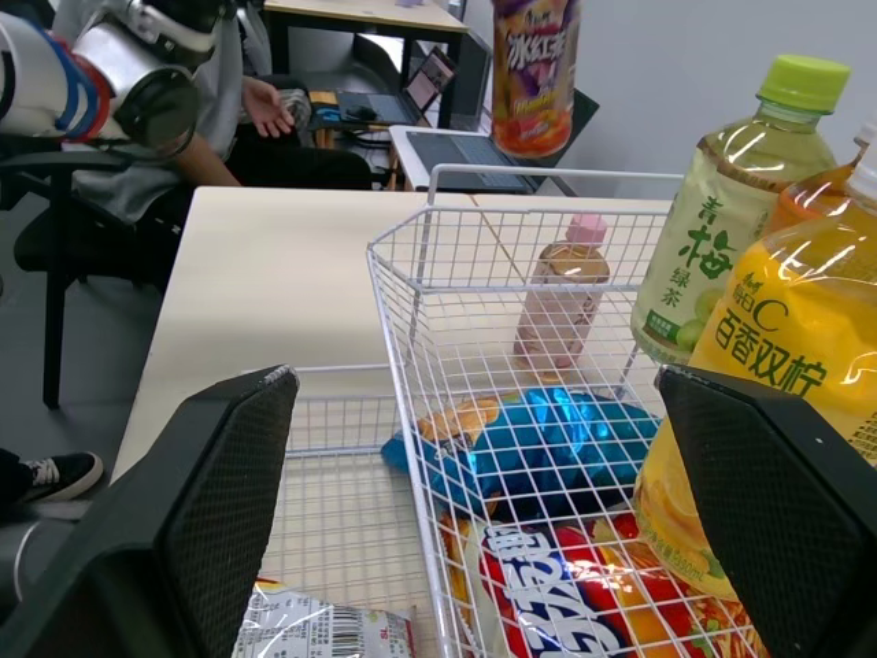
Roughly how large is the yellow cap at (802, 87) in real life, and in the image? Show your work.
Physical size ≈ 2.2 cm
Endpoints: (798, 108), (810, 57)
Size in the image = √((810 − 798)² + (108 − 57)²) = 52 px
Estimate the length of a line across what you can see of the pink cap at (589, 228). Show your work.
Physical size ≈ 3.1 cm
Endpoints: (569, 227), (606, 230)
Size in the image = √((606 − 569)² + (230 − 227)²) = 37 px
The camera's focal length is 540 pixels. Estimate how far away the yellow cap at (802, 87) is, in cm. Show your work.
Distance from the camera = focal length × physical size ÷ size in the image = 540 × 2.2 ÷ 52 = 22.8 cm
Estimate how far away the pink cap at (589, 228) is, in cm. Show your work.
Distance from the camera = focal length × physical size ÷ size in the image = 540 × 3.1 ÷ 37 = 45.2 cm
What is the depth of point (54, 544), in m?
0.415
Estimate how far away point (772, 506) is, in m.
0.070
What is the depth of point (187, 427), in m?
0.070
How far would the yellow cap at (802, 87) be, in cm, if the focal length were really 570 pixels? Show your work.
Distance from the camera = focal length × physical size ÷ size in the image = 570 × 2.2 ÷ 52 = 24.1 cm
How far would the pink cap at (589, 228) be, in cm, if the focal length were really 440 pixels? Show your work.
Distance from the camera = focal length × physical size ÷ size in the image = 440 × 3.1 ÷ 37 = 36.9 cm
